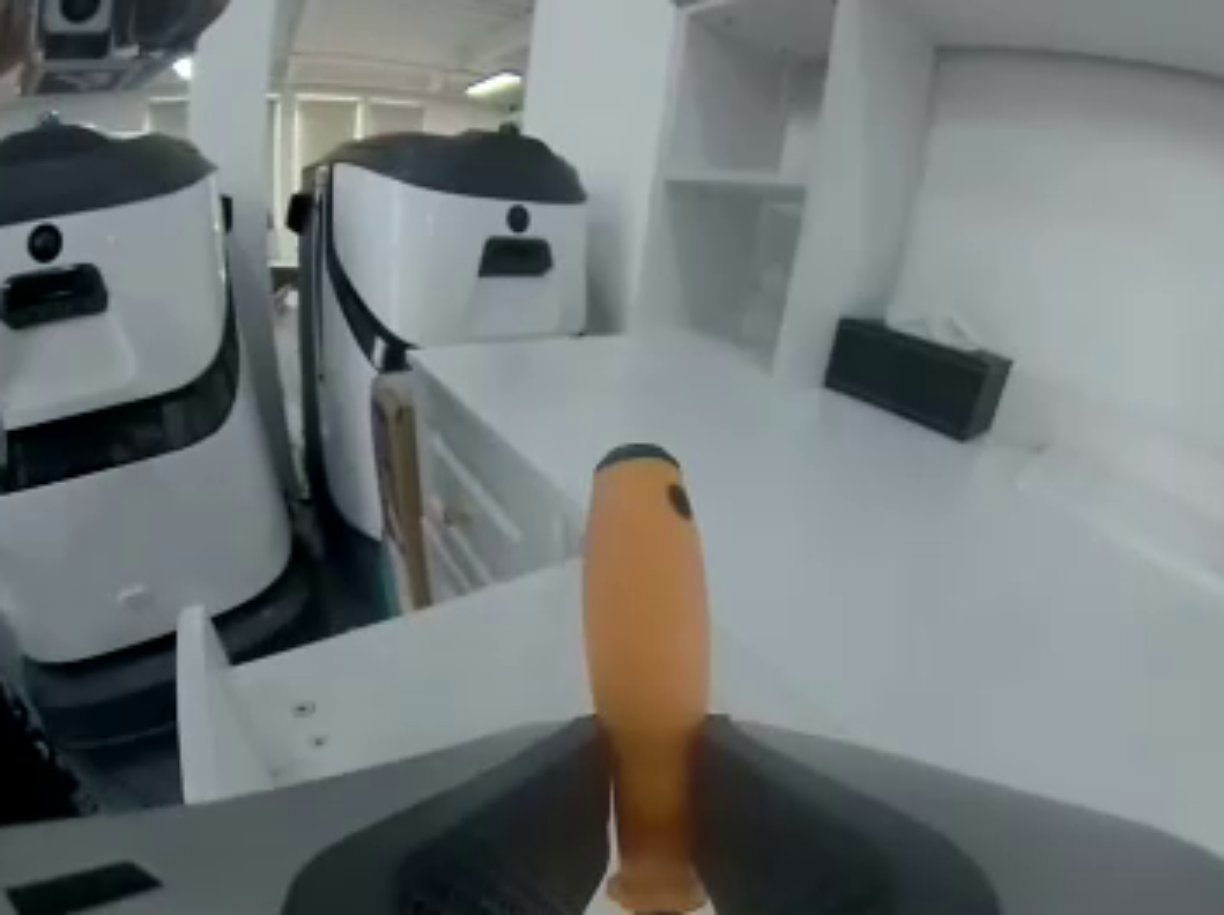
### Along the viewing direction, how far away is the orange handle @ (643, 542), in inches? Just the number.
4.2

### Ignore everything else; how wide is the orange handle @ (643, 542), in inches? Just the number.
1.0

